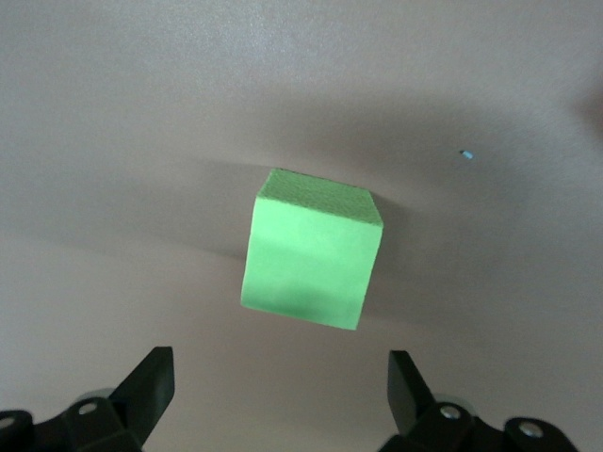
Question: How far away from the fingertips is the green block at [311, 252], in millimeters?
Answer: 54

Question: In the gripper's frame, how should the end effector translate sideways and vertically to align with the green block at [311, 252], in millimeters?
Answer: right by 14, up by 51

